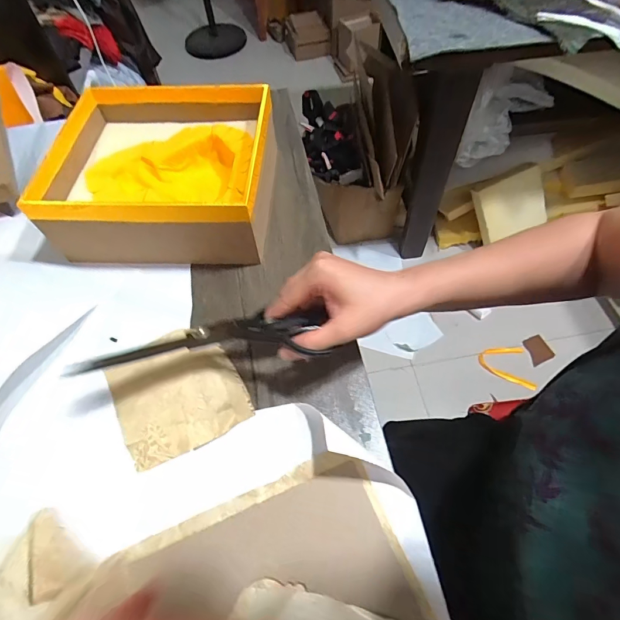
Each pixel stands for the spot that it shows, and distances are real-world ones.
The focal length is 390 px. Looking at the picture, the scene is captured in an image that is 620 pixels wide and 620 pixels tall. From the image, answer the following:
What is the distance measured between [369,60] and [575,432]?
1256 millimetres

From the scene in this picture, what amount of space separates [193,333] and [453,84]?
938 mm

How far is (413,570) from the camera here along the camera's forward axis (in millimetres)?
312

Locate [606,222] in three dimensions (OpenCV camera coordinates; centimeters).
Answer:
(27.6, -8.2, 35.4)

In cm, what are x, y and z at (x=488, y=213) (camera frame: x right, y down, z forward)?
(59.3, -32.1, 127.1)

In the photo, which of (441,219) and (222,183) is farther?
(441,219)

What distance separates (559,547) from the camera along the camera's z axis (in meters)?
0.224

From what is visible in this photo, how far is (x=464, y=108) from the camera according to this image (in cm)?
101.3

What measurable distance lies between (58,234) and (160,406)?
0.243 meters

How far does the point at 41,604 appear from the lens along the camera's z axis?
285 mm

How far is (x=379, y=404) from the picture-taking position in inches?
54.10

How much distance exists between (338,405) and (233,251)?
220 millimetres

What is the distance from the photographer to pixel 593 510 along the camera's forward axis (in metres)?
0.212

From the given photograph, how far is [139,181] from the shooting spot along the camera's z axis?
0.510 meters

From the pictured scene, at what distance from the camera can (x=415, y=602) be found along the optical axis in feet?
0.990

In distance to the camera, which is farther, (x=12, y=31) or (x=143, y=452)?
(x=12, y=31)

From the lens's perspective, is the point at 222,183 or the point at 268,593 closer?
the point at 268,593

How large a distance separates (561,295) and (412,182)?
3.038 ft

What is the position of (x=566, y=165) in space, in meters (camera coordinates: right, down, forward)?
(0.949, -0.535, 1.412)

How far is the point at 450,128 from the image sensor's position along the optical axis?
42.78 inches

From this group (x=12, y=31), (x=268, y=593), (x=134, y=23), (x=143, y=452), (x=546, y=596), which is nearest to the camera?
(x=546, y=596)

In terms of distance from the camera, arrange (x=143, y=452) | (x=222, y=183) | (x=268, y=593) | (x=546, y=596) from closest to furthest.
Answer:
(x=546, y=596), (x=268, y=593), (x=143, y=452), (x=222, y=183)

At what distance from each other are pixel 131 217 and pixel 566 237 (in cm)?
43.8
